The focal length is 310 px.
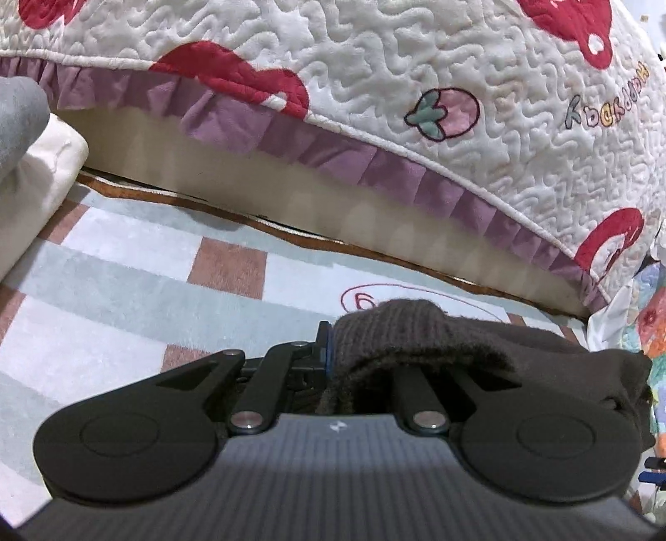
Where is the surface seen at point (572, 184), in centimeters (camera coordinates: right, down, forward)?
(33.7, -10.6, 34.1)

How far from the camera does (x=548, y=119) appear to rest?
28.4cm

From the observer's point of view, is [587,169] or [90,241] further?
[587,169]

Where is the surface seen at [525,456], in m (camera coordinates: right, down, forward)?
(0.037, 0.039, 0.043)

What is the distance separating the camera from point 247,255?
301mm

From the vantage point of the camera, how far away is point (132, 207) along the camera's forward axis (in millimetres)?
276

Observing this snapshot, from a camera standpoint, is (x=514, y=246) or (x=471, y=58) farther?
(x=514, y=246)

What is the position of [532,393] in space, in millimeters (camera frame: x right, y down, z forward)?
(50, 34, 62)

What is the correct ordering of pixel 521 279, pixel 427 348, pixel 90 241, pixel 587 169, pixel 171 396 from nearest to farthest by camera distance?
pixel 171 396 → pixel 427 348 → pixel 90 241 → pixel 587 169 → pixel 521 279

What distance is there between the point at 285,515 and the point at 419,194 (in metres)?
0.340

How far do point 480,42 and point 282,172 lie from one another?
0.256m

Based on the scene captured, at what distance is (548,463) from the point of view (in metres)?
0.039

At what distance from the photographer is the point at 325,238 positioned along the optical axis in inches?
14.87

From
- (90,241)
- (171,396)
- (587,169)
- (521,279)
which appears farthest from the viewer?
(521,279)

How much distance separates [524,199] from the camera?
355mm

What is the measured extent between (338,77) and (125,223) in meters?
0.252

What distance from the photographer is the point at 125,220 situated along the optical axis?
25.9 cm

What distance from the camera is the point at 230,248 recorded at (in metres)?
0.297

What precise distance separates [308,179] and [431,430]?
30.2 cm

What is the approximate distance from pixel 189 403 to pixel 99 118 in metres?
0.339

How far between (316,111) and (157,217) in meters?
0.194

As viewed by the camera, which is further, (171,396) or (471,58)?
(471,58)

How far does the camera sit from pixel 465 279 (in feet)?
1.449
